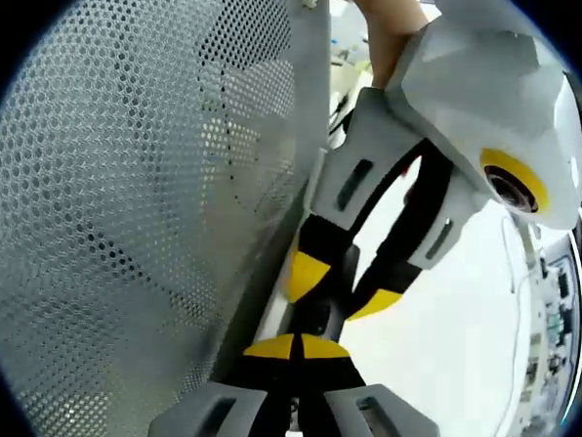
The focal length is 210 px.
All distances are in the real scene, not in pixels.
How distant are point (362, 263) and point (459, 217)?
0.099m

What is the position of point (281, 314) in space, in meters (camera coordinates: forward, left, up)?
(0.130, 0.007, -0.065)

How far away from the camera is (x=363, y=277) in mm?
129

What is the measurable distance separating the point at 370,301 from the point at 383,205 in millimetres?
128

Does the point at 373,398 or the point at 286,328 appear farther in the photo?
the point at 286,328

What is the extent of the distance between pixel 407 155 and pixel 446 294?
21.8 centimetres

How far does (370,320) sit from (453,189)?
0.123 metres

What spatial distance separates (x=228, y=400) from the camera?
0.043m

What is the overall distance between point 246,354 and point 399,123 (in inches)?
4.56

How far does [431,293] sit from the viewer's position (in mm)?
182

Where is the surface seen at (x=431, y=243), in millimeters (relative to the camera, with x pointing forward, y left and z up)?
(94, -77, -13)

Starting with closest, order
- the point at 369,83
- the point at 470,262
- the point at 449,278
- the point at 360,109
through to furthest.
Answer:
the point at 360,109, the point at 449,278, the point at 470,262, the point at 369,83

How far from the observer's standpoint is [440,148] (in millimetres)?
63

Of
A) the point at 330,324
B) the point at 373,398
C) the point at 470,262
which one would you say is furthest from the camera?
the point at 470,262

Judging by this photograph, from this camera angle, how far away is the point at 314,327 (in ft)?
0.393

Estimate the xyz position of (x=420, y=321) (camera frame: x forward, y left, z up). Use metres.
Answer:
(0.162, -0.133, -0.103)

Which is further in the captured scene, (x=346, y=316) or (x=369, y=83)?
(x=369, y=83)

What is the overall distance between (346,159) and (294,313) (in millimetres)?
103

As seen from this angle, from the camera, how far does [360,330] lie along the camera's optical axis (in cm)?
14.1

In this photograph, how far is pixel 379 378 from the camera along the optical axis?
0.125 metres

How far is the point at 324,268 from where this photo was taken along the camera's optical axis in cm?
10.7

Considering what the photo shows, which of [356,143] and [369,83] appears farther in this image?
[369,83]

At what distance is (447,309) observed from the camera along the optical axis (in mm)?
181
